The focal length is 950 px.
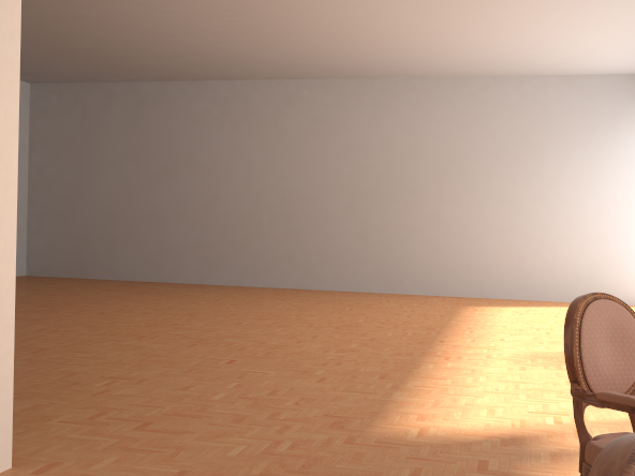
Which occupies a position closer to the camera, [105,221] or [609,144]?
[609,144]

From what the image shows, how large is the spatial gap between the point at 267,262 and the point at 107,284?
311 centimetres

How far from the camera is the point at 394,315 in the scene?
516 inches

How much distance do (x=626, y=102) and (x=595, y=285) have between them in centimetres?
321

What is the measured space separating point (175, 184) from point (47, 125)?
308cm

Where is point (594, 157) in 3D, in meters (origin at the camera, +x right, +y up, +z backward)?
(4.81, 1.40, -17.21)

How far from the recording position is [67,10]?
1270 centimetres

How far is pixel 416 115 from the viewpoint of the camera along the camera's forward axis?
58.4 ft

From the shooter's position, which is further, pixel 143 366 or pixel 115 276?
pixel 115 276

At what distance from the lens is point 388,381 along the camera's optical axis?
287 inches

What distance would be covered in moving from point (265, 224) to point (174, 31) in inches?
209

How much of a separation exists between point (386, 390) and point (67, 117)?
14084mm

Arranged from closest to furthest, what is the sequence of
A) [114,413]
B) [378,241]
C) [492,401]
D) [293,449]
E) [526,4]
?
[293,449]
[114,413]
[492,401]
[526,4]
[378,241]

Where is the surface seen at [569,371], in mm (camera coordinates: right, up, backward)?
(882, -473, -3437)

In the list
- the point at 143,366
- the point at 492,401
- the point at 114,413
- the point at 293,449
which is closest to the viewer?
the point at 293,449

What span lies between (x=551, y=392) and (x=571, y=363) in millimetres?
3798

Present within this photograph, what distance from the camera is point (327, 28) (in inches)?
539

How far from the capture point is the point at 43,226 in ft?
63.5

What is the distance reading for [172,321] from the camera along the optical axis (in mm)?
11176

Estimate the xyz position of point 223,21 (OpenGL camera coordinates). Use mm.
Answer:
(-1317, 3017, -13334)

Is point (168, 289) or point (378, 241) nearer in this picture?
point (168, 289)

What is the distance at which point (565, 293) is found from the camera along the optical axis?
1729cm

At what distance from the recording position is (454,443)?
205 inches
